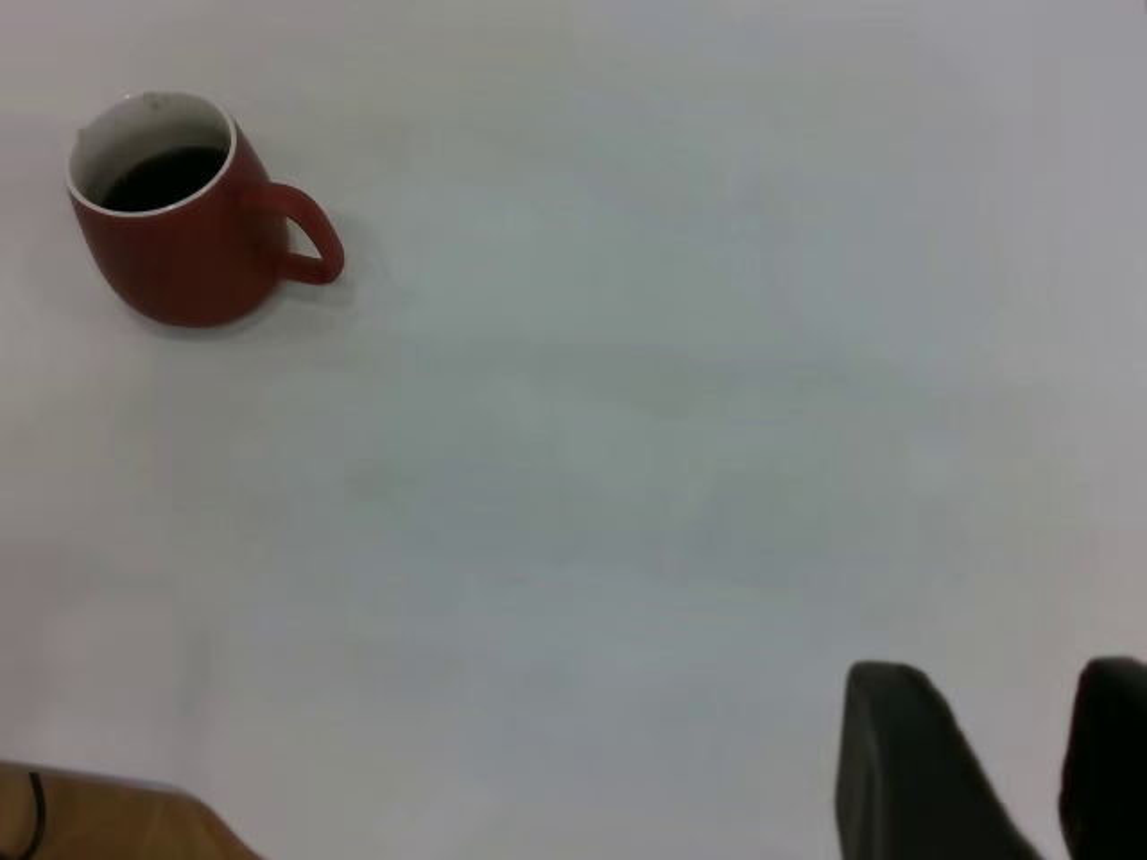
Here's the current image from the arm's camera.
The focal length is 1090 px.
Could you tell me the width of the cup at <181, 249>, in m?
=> 0.094 m.
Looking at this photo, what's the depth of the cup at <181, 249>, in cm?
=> 52.0 cm.
